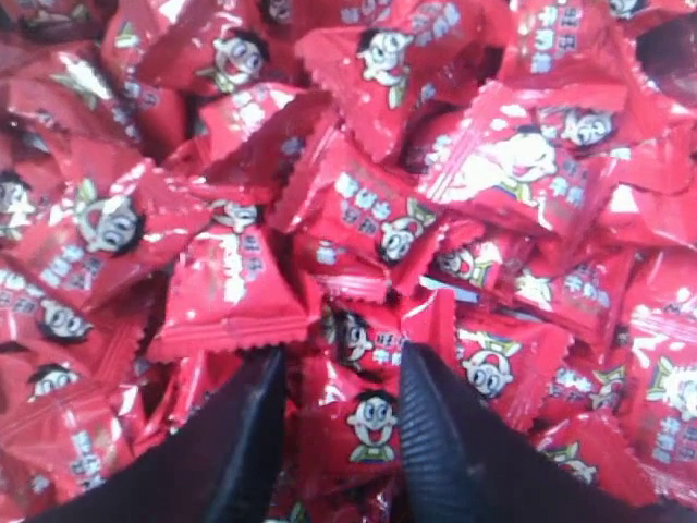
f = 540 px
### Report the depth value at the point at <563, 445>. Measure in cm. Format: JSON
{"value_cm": 13.6}

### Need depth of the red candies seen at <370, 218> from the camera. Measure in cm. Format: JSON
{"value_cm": 11.6}

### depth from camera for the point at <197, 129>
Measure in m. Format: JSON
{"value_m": 0.137}

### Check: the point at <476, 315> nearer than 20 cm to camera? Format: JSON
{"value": true}

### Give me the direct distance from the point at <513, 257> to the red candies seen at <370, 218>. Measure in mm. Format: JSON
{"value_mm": 41}

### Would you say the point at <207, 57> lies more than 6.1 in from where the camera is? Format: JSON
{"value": false}

